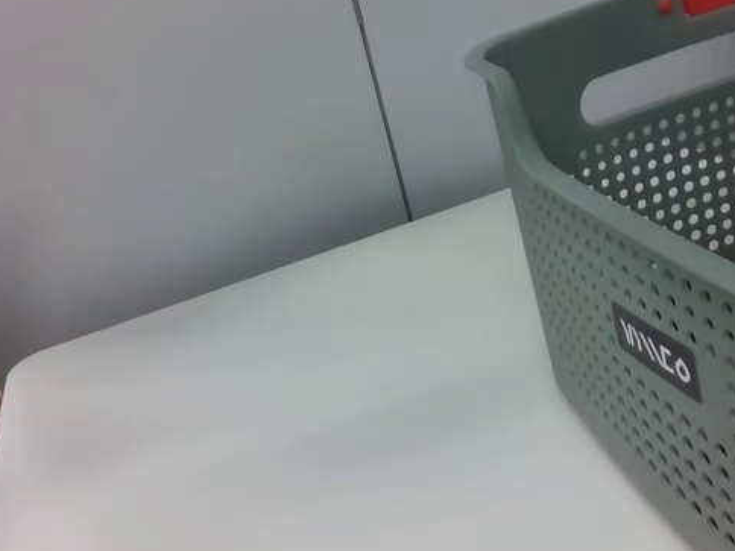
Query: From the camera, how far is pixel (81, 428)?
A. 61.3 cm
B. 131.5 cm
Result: A
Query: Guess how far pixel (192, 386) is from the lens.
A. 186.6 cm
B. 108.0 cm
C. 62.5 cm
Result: C
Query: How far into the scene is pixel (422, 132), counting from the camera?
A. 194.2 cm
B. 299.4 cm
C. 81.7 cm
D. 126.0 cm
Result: C
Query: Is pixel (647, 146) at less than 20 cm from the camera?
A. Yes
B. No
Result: B
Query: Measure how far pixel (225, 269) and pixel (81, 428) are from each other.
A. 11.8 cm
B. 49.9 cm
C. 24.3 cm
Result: C
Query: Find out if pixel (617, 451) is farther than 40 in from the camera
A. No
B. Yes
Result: A
